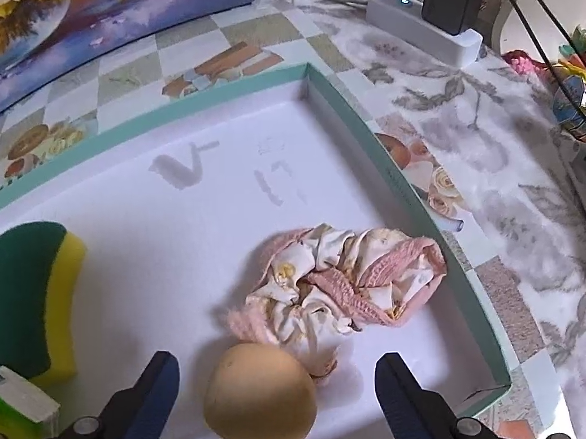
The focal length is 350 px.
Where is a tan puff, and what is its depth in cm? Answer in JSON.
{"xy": [261, 398], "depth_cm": 13.3}
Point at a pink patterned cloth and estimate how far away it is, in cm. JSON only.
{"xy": [340, 284], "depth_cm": 14.9}
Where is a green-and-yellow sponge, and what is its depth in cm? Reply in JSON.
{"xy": [26, 295], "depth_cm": 15.7}
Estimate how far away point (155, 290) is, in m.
0.183
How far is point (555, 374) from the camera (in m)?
0.141
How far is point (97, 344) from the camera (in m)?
0.173
